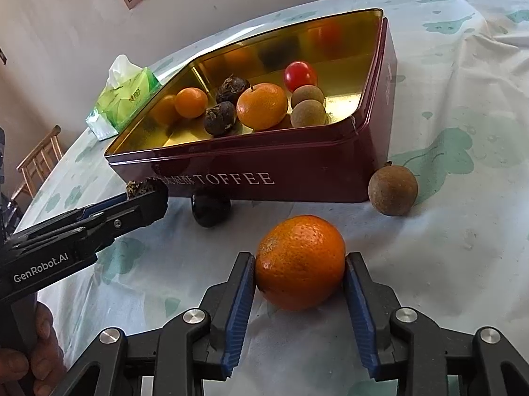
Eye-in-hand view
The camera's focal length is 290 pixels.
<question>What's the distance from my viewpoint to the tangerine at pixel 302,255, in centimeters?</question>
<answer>10.3 centimeters.</answer>
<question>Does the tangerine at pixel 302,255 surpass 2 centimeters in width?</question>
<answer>Yes.</answer>
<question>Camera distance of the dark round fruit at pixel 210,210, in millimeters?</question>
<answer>168 millimeters.</answer>
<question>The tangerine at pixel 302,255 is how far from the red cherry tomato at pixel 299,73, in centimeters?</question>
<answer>17.4 centimeters.</answer>
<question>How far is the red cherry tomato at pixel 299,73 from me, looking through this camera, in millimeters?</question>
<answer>229 millimeters.</answer>
